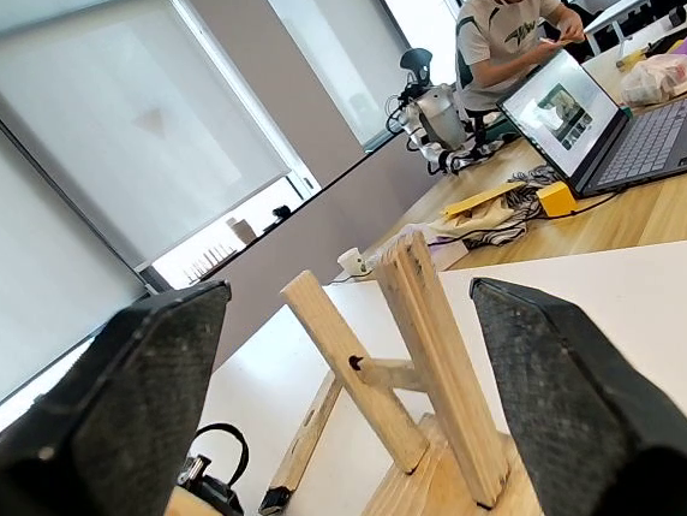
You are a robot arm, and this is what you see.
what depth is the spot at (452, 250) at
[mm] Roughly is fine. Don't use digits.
Seven hundred sixty-two millimetres

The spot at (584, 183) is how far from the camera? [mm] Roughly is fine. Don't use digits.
Six hundred sixty-seven millimetres

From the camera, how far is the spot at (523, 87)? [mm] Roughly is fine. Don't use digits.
Seven hundred forty-two millimetres

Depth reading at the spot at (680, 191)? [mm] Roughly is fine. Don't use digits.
Four hundred ninety-three millimetres

